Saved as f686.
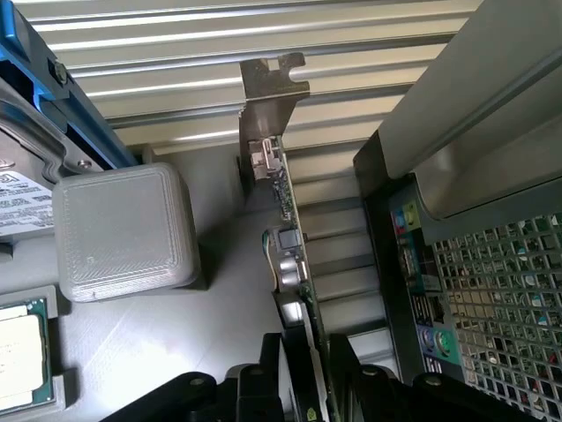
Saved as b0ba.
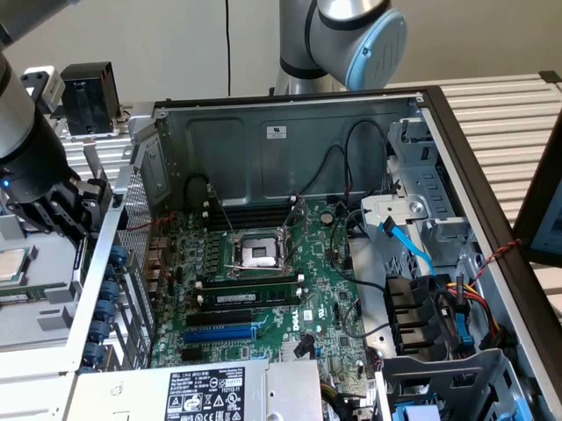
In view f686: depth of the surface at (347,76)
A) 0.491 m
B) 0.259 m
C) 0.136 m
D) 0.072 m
B

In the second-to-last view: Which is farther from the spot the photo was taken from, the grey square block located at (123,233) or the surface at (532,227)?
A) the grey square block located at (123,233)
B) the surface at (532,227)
B

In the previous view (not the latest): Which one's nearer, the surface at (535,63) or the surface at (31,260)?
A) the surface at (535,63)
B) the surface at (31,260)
A

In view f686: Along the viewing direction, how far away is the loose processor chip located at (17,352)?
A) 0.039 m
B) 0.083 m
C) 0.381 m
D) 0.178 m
D

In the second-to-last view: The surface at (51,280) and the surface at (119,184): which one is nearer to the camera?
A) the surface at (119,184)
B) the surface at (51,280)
A

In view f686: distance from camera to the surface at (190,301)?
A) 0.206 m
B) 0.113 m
A

